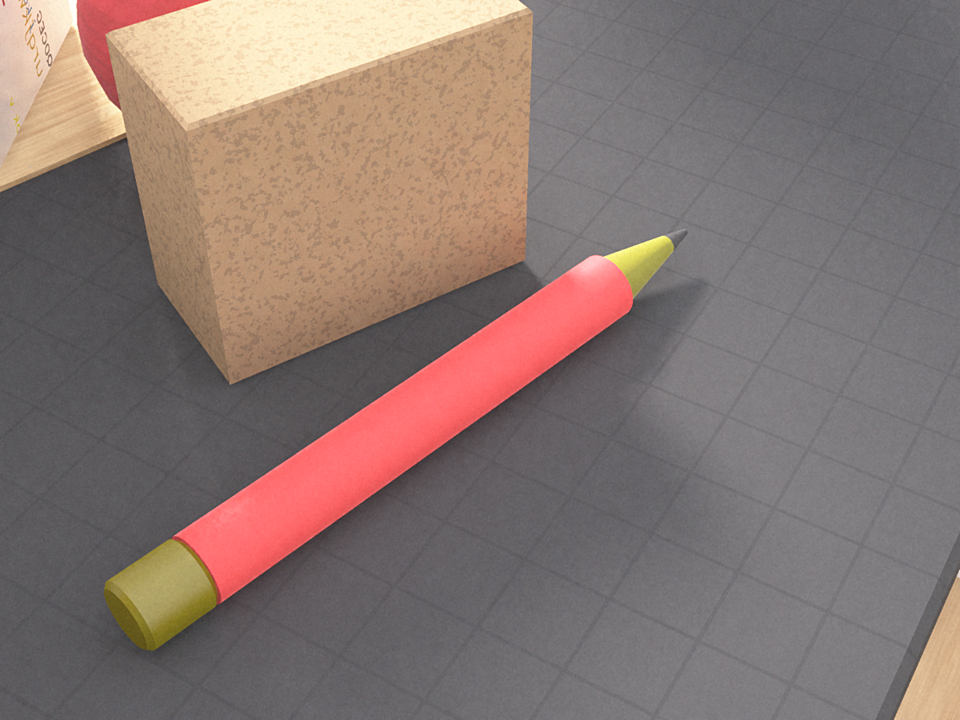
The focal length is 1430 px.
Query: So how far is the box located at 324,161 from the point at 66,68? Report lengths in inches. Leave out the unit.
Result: 5.2
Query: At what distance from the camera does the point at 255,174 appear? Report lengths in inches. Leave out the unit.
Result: 10.1
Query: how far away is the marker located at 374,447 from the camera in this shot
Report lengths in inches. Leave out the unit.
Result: 10.2
